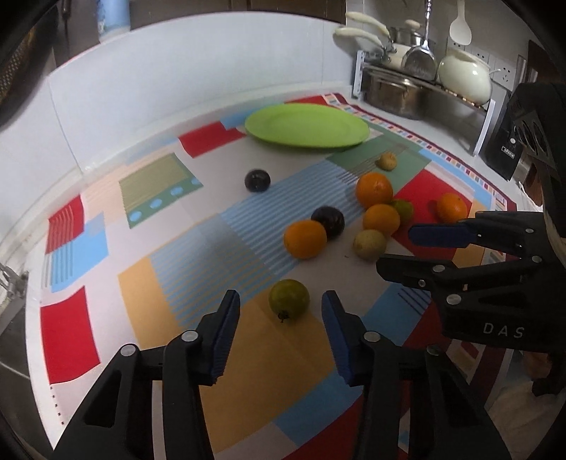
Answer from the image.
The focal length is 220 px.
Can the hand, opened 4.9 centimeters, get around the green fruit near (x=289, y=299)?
Yes
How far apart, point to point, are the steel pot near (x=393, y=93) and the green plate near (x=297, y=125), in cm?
32.6
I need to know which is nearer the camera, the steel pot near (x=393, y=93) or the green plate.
green plate
